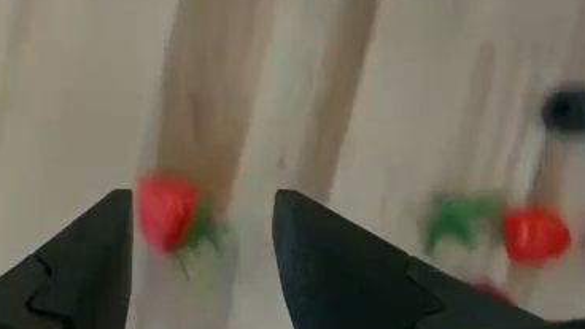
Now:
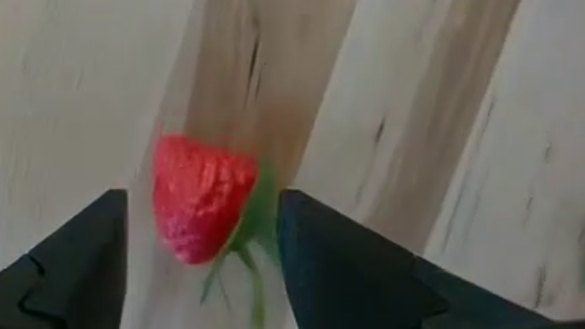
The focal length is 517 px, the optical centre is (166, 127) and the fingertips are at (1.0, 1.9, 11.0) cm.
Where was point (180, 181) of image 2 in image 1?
[153, 208]
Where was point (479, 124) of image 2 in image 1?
[343, 155]
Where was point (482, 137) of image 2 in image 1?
[348, 163]
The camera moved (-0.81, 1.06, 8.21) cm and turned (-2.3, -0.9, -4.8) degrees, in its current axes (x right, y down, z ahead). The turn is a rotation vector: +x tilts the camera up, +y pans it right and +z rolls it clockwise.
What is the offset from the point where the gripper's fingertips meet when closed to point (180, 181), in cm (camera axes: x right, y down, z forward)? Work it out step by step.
Match in image 1: (153, 208)
Lens distortion: small
Corrected for the turn = (153, 208) rotated by (2.3, 0.9, 4.8) degrees = (155, 186)
Shift in x = 155 - 180 = -25 px
Pixels from centre = 155 - 166 = -11 px
Depth = (focal length * move right - pixels from centre * move ahead) / shift = (517 * (-0.81) - (-11) * 8.21) / (-25) = (-418.77 - (-90.31)) / (-25) = -328.46 / (-25) = 13.1 cm
Right of the camera = (x - centre x) * depth / focal length = (180 - 166) * 13.1 / 517 = 0.4 cm
Down from the camera = (y - centre y) * depth / focal length = (181 - 127) * 13.1 / 517 = 1.4 cm
From the fingertips = (right, down, depth) - fingertips = (0.4, 1.4, 13.1) - (1.0, 1.9, 11.0) = (-0.6, -0.5, 2.1) cm
Would closing now pinch that exact spot? no
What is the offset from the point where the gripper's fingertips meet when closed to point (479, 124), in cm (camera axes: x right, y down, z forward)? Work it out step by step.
Match in image 1: (343, 155)
Lens distortion: small
Corrected for the turn = (343, 155) rotated by (2.3, 0.9, 4.8) degrees = (350, 149)
Shift in x = 350 - 479 = -129 px
Pixels from centre = 350 - 166 = 184 px
Depth = (focal length * move right - pixels from centre * move ahead) / shift = (517 * (-0.81) - 184 * 8.21) / (-129) = (-418.77 - 1510.64) / (-129) = -1929.41 / (-129) = 15.0 cm
Right of the camera = (x - centre x) * depth / focal length = (479 - 166) * 15.0 / 517 = 9.1 cm
Down from the camera = (y - centre y) * depth / focal length = (124 - 127) * 15.0 / 517 = -0.1 cm
From the fingertips = (right, down, depth) - fingertips = (9.1, -0.1, 15.0) - (1.0, 1.9, 11.0) = (8.1, -2.0, 4.0) cm
Would closing now pinch that exact spot? no
